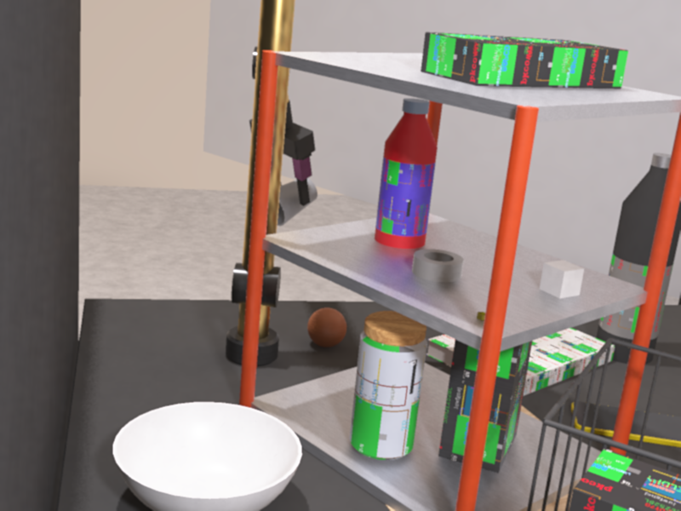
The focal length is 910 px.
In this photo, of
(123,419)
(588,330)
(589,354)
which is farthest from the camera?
(588,330)

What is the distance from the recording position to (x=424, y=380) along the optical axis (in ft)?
3.974

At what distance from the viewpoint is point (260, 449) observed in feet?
3.187

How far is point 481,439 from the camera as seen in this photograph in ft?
2.724

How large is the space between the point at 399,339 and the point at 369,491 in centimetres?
16.5

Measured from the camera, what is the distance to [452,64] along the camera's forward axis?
88.2cm

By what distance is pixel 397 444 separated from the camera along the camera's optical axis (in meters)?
0.996

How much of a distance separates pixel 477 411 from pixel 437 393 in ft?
1.176

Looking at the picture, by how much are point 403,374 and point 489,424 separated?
0.373 ft

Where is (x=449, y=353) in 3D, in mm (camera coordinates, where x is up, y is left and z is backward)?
(-140, -155, -1296)

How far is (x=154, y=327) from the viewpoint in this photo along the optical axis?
1.330m

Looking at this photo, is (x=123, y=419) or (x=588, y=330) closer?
(x=123, y=419)

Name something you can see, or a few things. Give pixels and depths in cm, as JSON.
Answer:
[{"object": "jar", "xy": [388, 385], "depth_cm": 97.1}, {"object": "bottle", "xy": [407, 180], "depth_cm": 102.9}, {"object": "ball", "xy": [327, 327], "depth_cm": 128.8}]

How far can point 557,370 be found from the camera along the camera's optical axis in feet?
4.168

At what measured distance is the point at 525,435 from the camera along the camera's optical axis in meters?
1.090

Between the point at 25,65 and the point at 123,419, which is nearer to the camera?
the point at 25,65

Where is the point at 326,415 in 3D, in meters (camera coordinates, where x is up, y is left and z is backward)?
(-0.192, 0.017, -1.092)

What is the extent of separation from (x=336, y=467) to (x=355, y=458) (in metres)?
0.023
